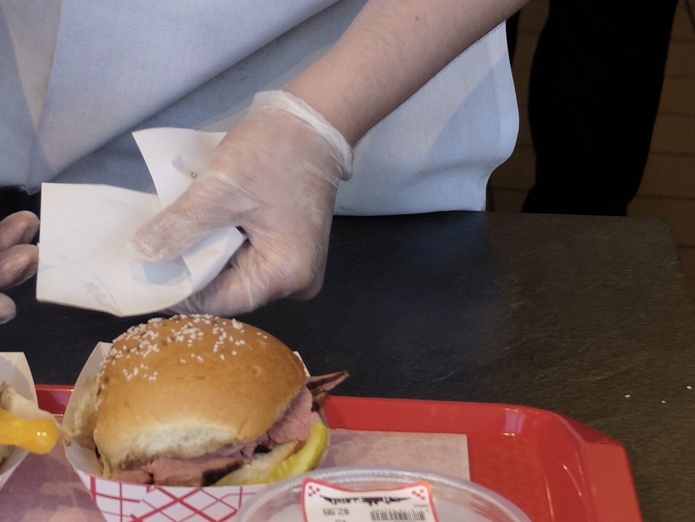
### Checking: how far is the point at (447, 365) from the beef on weck sandwich located at (202, 406)?
17.2 cm

### What's the range from the camera to the beef on weck sandwich located at (202, 406)?
100.9 cm

### is the point at (79, 124) more distant from the lens than the point at (630, 365)
Return a boolean.
True

### How much distance separates the camera from the point at (618, 356)?
114.6 cm

### How much distance separates the camera from the point at (447, 365)?
113.3 cm

### In the actual world, the point at (630, 365) is how far from the point at (618, 356)?
0.8 cm

